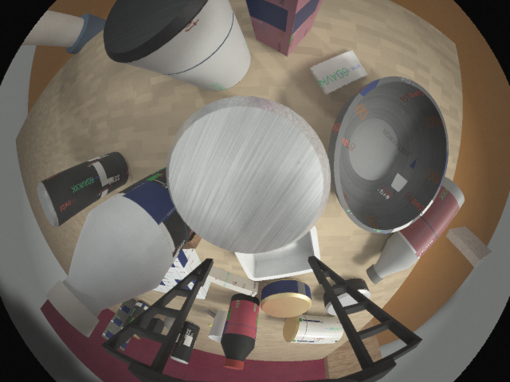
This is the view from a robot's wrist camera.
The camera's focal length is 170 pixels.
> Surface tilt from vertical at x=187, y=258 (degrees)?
0
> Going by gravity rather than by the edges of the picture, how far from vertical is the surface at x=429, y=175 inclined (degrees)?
12
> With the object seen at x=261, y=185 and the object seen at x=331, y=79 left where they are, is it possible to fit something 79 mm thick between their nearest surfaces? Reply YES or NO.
NO
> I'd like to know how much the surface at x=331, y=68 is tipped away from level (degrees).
0
